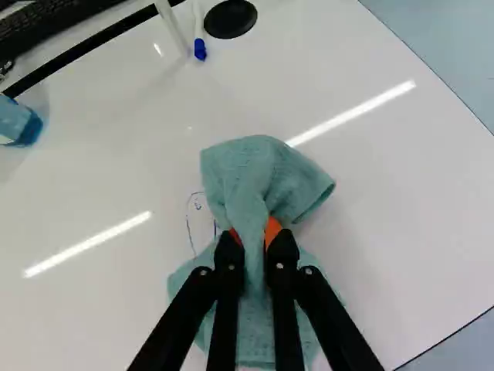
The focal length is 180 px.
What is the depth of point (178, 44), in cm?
27.4
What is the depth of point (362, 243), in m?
0.20
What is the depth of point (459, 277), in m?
0.18
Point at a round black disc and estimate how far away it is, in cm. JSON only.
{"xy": [230, 18], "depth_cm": 29.6}
